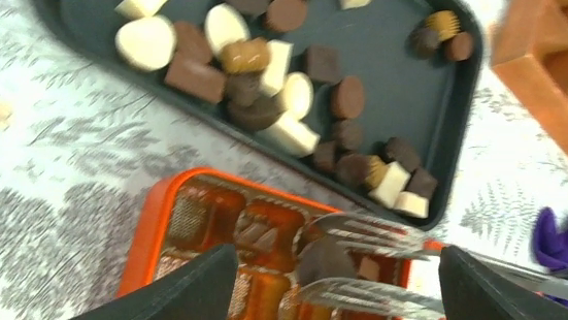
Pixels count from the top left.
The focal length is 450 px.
[request] Trimming a strip off just one side edge, which side, right or left, would you crop to cut out the dark chocolate at (x=322, y=57) but keep the fern-printed table covering at (x=55, y=140)?
[reply] right
[request] If the image is split into two equal columns numbered 0 and 1 from the right, which holds the fern-printed table covering at (x=55, y=140), column 1 or column 0?
[reply] column 1
